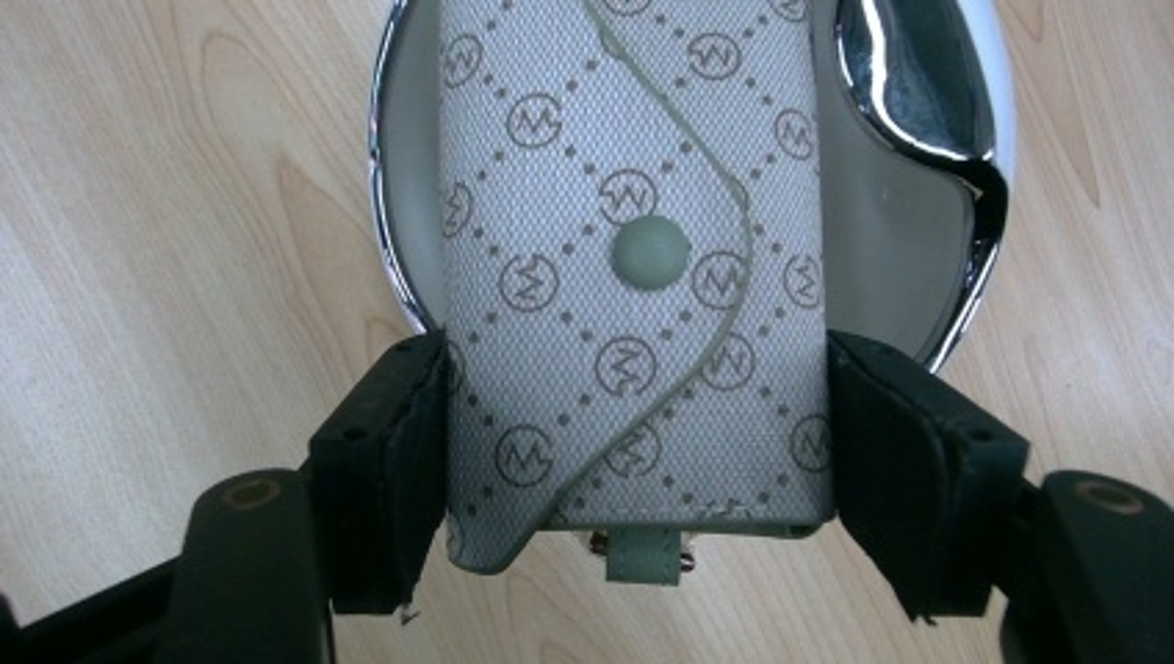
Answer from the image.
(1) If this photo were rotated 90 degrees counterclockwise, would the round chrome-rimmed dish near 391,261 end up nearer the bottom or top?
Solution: Bottom.
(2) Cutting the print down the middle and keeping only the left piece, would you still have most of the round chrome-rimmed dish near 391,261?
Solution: Yes.
